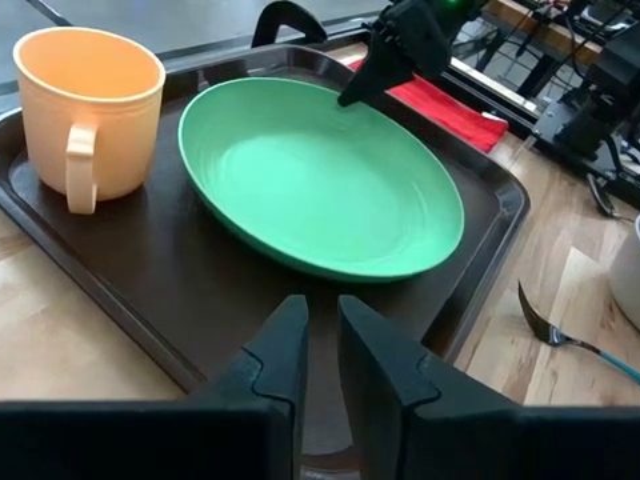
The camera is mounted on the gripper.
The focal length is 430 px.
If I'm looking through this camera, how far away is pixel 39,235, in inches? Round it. 10 in
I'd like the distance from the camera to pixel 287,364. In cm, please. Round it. 7 cm
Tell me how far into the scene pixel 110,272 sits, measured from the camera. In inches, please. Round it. 11 in
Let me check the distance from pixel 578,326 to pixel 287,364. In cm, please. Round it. 41 cm
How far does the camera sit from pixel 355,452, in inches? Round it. 9 in
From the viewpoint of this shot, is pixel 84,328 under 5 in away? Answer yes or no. no
